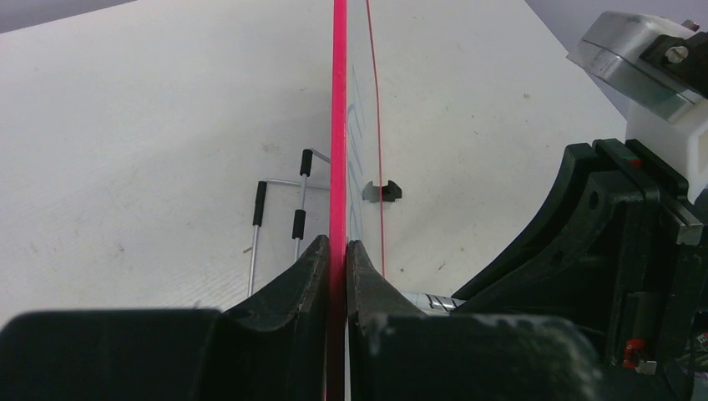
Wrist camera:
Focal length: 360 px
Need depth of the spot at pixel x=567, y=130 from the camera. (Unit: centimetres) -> 62.3 centimetres
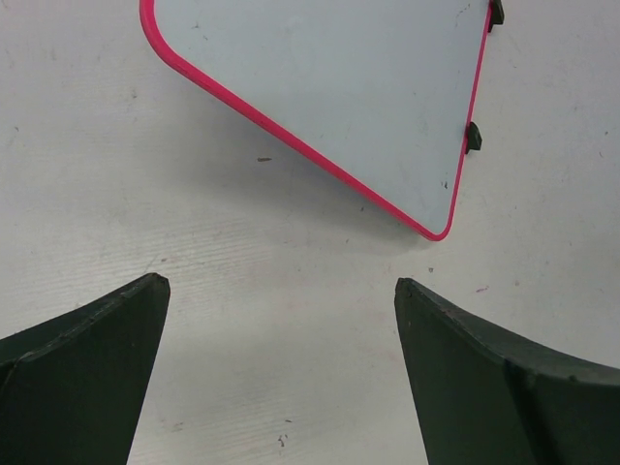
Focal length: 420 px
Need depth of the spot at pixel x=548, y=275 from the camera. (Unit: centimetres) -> 43.2 centimetres
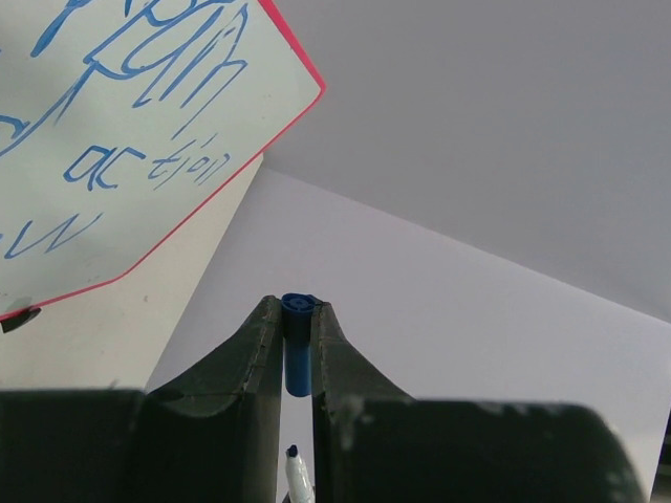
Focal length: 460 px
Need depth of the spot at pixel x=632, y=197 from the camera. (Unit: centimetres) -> 65.3 centimetres
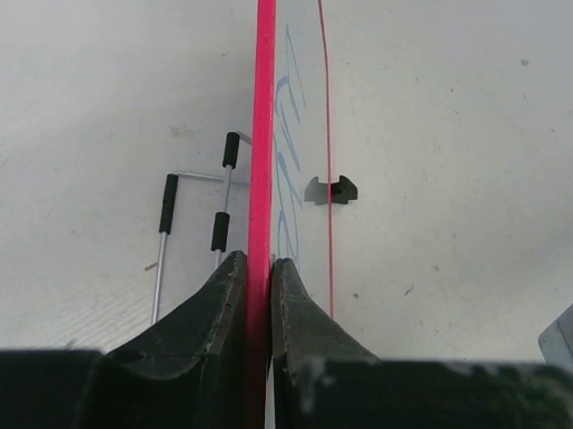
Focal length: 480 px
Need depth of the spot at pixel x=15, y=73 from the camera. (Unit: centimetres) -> 42.1 centimetres
